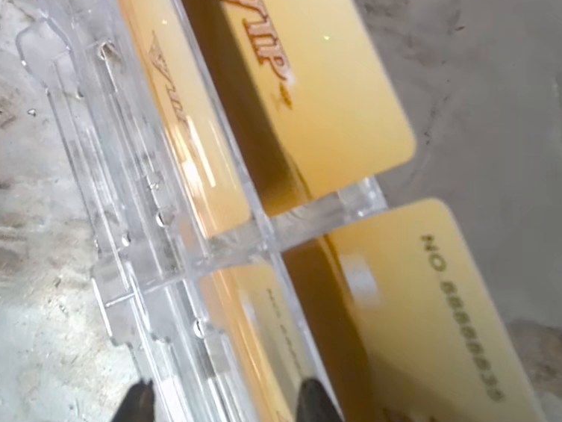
the depth at the spot at x=115, y=69 in m? -> about 0.199m
Figure out whether the spot at x=382, y=381 or the spot at x=507, y=228 is nearer the camera. -> the spot at x=382, y=381
Give an estimate of the distance between the spot at x=507, y=228 and the spot at x=531, y=365. I need it in m. -> about 0.042m
how much farther is the spot at x=531, y=365 compared to the spot at x=239, y=341
I need it in m. -> about 0.040m
What depth would a depth sensor at the camera report for the spot at x=88, y=349 in m? -> about 0.207m
